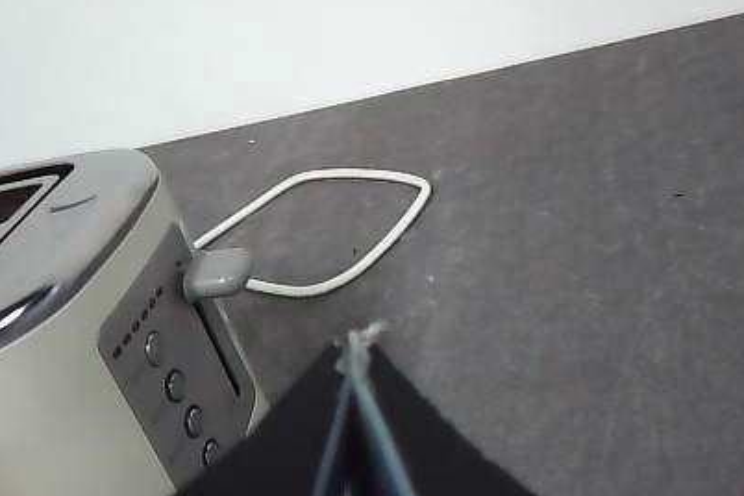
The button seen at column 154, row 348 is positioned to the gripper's left.
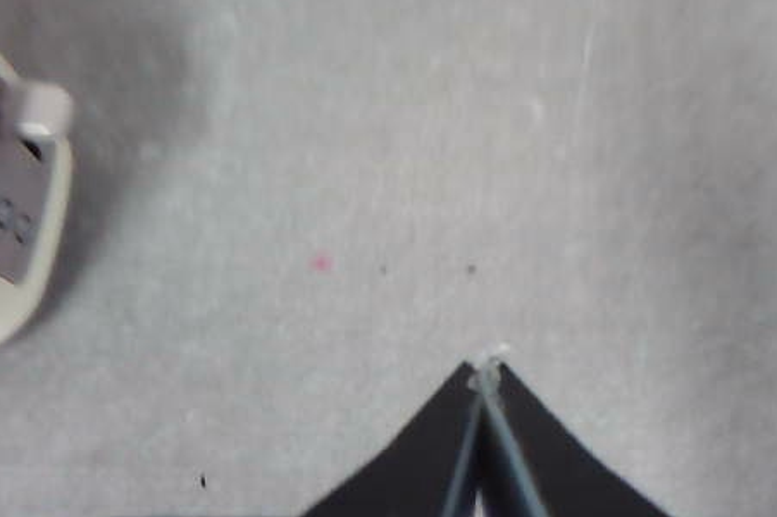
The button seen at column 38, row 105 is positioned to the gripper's left.
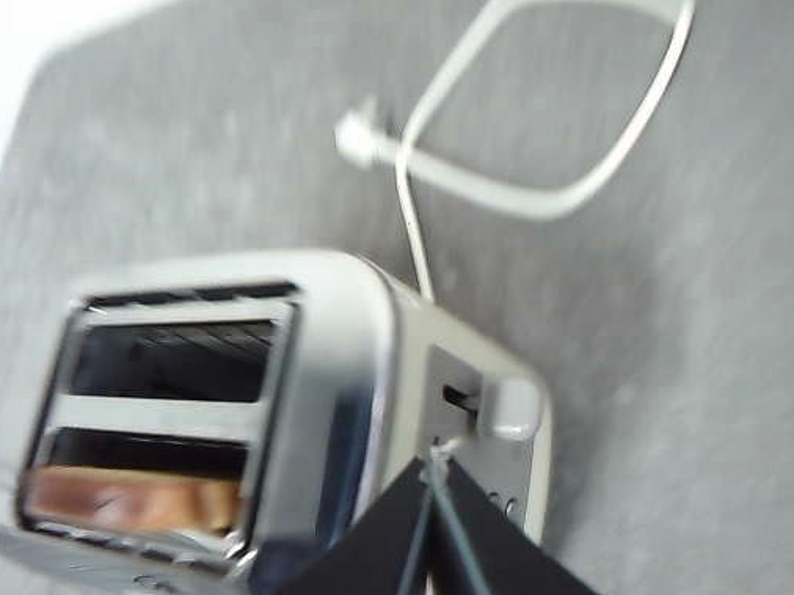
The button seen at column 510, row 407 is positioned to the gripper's right.
